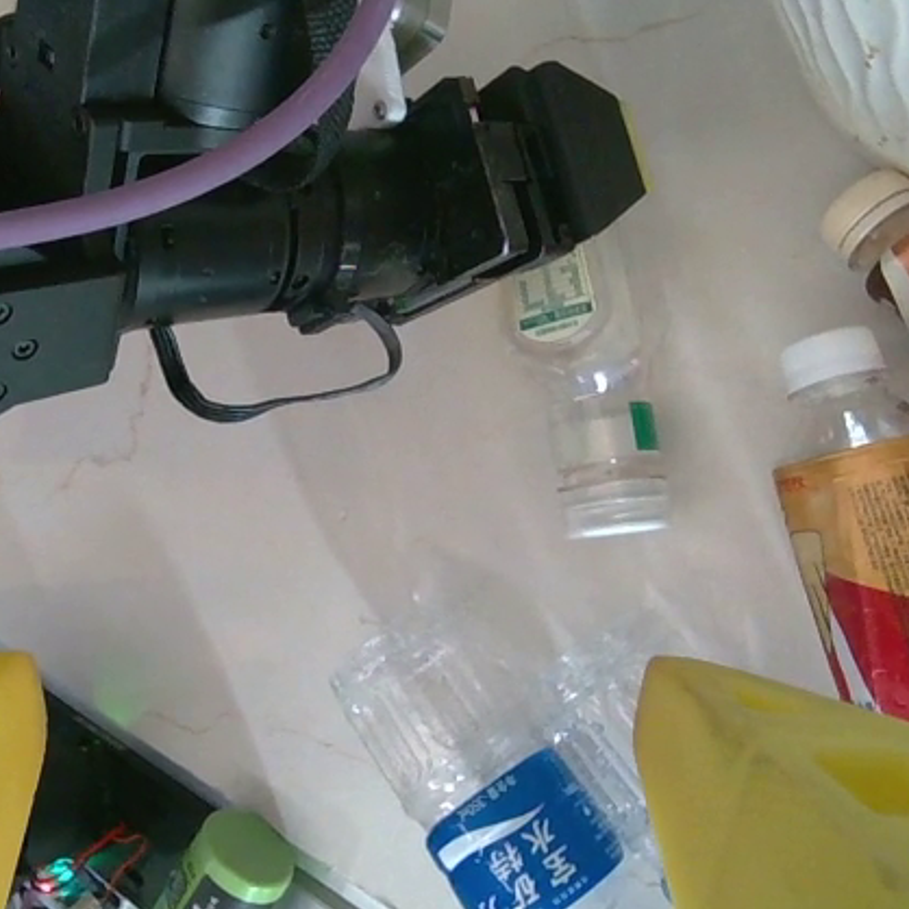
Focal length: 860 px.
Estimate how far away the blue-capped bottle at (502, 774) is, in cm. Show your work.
Physical size ~ 6.8 cm
Edges: (421, 824), (574, 732)
Size in pixels = sqrt((574 - 421)**2 + (824 - 732)**2) = 179 px
Distance from the camera = focal length * physical size / size in pixels = 860 * 6.8 / 179 = 32.7 cm
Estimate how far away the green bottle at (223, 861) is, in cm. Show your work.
Physical size ~ 5.5 cm
Edges: (181, 861), (294, 861)
Size in pixels = 294 - 181 = 113 px
Distance from the camera = focal length * physical size / size in pixels = 860 * 5.5 / 113 = 41.9 cm
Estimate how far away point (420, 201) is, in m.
0.27
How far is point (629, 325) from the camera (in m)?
0.33
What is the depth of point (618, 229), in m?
0.37
